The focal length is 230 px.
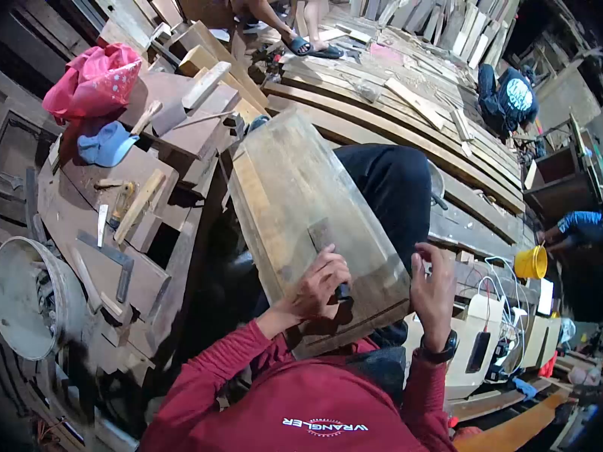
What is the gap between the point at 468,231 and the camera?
1.395m

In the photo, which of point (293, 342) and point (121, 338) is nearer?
point (293, 342)

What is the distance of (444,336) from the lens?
269mm

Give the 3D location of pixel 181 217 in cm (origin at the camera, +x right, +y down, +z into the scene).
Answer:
(-39.2, -2.8, 68.5)

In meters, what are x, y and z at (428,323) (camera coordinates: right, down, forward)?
(0.187, 0.142, 0.279)

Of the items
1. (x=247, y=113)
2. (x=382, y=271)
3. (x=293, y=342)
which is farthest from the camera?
(x=247, y=113)

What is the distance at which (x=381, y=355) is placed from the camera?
41.0 cm

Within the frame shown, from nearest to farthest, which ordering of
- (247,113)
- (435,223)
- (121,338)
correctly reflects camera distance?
1. (121,338)
2. (247,113)
3. (435,223)

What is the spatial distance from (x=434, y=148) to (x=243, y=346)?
151.0 cm

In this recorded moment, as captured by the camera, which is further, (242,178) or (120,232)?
(242,178)

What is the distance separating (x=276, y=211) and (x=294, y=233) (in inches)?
2.78

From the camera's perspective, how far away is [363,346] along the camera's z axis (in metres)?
0.424

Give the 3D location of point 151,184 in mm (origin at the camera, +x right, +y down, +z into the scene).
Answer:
(-348, -95, 449)

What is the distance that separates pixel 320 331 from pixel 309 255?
0.494 ft

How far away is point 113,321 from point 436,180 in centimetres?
163.8

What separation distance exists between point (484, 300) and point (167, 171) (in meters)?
1.060

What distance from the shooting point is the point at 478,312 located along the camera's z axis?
1.906ft

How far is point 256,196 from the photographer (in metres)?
0.541

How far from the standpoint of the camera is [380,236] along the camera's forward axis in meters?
0.409

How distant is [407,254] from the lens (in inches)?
15.31

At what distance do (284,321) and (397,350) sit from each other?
0.267 m

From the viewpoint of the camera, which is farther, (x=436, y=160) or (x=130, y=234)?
(x=436, y=160)

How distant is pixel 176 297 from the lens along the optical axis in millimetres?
704
